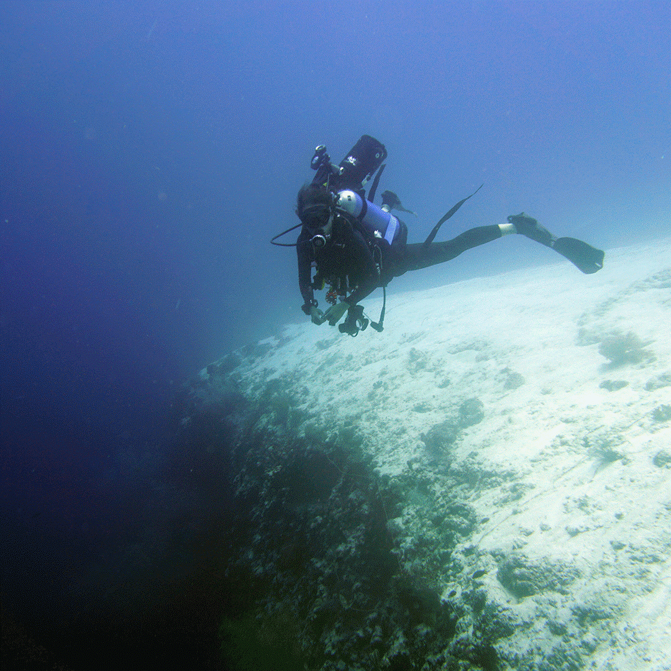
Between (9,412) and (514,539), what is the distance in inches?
1895

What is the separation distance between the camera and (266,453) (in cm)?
723

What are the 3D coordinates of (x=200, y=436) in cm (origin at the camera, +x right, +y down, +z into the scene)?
(-465, 349, 1036)

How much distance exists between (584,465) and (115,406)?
30.9 metres

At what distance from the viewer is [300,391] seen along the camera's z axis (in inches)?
387

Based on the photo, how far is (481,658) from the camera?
7.82 ft

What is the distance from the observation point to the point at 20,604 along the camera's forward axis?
6.43 m

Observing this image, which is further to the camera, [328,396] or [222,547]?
[328,396]

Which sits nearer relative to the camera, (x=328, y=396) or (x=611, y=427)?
(x=611, y=427)

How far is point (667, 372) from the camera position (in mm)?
4102

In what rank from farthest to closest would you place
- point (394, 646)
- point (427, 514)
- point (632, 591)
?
point (427, 514) → point (394, 646) → point (632, 591)

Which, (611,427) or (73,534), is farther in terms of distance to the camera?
(73,534)

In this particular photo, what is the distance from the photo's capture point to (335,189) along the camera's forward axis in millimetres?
4906

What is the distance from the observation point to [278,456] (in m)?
6.88

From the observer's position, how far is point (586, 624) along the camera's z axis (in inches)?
87.1

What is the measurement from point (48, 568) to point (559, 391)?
12.5 meters

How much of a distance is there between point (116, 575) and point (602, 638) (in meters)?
8.24

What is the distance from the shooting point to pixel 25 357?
2201 inches

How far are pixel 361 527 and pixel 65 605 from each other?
6.58 m

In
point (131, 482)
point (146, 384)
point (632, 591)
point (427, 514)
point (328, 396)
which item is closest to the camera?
point (632, 591)

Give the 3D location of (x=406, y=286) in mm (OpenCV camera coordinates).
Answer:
(7733, -5417, 32844)

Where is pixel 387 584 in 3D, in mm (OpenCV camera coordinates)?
(589, 2793, 3361)

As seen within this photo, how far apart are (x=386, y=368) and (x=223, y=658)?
21.2ft
